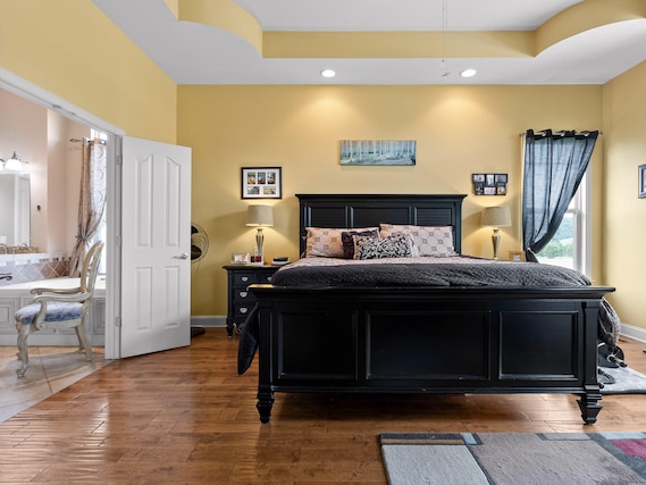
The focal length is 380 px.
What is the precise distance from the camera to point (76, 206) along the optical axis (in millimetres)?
5035

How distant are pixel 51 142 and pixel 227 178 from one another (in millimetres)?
2315

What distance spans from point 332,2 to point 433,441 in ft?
12.2

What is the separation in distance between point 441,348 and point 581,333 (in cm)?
82

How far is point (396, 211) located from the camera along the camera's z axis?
14.8 ft

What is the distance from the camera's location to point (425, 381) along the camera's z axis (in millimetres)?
2179

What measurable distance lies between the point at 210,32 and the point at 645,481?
436 centimetres

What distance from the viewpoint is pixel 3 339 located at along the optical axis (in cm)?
387

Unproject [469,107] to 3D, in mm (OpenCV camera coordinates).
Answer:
(1830, -1686, 4632)

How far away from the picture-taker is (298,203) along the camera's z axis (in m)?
4.73

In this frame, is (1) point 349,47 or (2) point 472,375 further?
(1) point 349,47

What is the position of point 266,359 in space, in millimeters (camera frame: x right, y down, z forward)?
(-331, 686, 2212)

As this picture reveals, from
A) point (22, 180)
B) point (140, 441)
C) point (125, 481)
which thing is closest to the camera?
point (125, 481)

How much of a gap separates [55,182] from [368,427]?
16.4 ft

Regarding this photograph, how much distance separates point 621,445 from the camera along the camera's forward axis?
191 centimetres

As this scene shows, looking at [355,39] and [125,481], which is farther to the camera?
[355,39]

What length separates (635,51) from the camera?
12.5 ft

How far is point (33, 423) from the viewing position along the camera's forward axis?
2.31 metres

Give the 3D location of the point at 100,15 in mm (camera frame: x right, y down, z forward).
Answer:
(-1890, -1932, 3250)

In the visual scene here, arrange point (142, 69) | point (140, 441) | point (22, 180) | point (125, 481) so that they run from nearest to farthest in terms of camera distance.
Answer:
point (125, 481), point (140, 441), point (142, 69), point (22, 180)

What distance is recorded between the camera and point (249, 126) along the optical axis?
15.6 feet

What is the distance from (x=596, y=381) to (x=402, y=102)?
3.63m

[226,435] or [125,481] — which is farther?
[226,435]
